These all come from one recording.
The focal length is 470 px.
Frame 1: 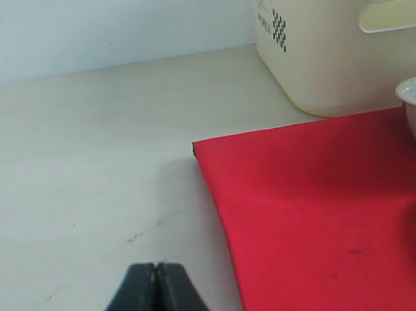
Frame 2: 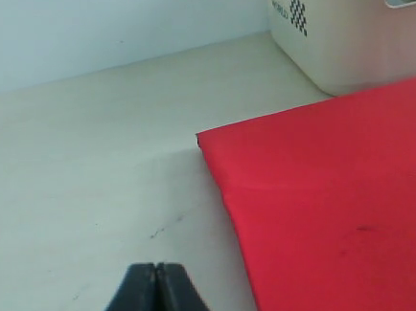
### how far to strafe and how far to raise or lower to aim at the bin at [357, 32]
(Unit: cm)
Right 18.0 cm and up 4.1 cm.

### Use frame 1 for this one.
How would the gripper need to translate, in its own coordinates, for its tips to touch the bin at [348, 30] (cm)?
Right 16.7 cm, up 4.2 cm and forward 33.1 cm.

